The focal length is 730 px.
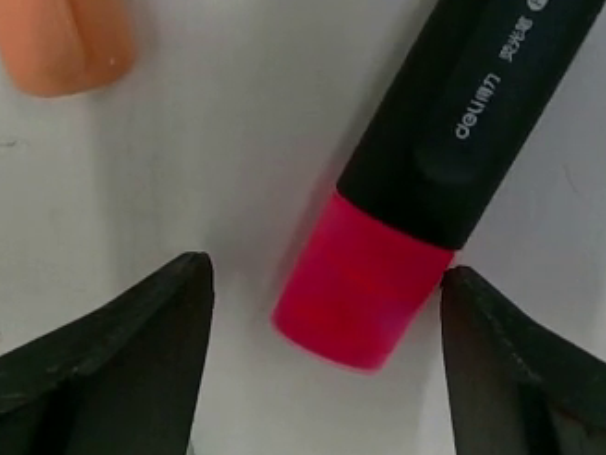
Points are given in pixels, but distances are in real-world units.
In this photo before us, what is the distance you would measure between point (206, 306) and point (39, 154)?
1.80 inches

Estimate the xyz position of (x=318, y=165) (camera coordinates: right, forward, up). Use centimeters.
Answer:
(0.3, 14.5, 1.2)

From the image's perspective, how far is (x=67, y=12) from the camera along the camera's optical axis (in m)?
0.124

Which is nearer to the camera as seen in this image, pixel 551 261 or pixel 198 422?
pixel 551 261

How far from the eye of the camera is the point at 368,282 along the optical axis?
5.37 inches

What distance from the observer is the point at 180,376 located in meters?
0.131

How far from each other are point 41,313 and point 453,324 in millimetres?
92

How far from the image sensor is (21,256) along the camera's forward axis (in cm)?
16.1

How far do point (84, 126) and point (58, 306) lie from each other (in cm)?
4.3

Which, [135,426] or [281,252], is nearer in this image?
[135,426]

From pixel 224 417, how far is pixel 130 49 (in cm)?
8.7

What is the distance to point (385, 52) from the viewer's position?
13.5 centimetres

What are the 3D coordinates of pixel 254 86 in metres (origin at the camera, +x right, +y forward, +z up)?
(-0.009, 0.140, 0.027)

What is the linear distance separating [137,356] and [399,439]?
0.086m

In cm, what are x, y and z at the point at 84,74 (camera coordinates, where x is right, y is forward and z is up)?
(-3.9, 13.0, 2.7)

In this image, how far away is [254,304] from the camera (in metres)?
0.160

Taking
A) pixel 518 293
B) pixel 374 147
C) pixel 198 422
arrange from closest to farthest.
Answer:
pixel 374 147, pixel 518 293, pixel 198 422

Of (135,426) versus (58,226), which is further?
(58,226)

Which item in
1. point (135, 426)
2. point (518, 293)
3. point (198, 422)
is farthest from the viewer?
point (198, 422)

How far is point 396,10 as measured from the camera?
5.17 inches

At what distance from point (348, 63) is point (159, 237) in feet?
0.178

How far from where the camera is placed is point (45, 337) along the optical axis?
0.337 ft

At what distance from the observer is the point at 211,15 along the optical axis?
135mm
